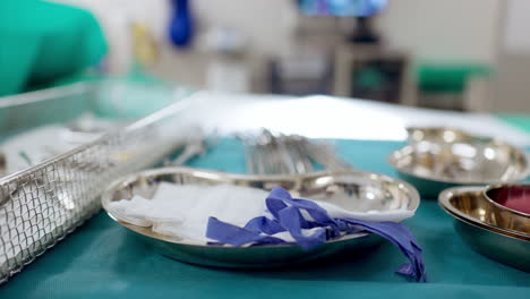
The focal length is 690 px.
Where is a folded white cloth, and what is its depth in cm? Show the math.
Location: (219, 205)
Opposite edges: (108, 207), (411, 212)
Size in pixels = √((411 − 108)² + (212 − 207)²) = 303 px
Physical size ≈ 22.5 cm
Depth = focal length × physical size ÷ size in pixels = 690 × 22.5 ÷ 303 = 51.2 cm
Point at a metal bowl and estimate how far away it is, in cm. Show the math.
Location: (297, 186)
Opposite edges: (111, 215), (417, 206)
Size in pixels = √((417 − 111)² + (215 − 206)²) = 306 px
Physical size ≈ 24.5 cm
Depth = focal length × physical size ÷ size in pixels = 690 × 24.5 ÷ 306 = 55.2 cm
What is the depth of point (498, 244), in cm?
47.7
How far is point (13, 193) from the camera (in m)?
0.47
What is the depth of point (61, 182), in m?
0.52
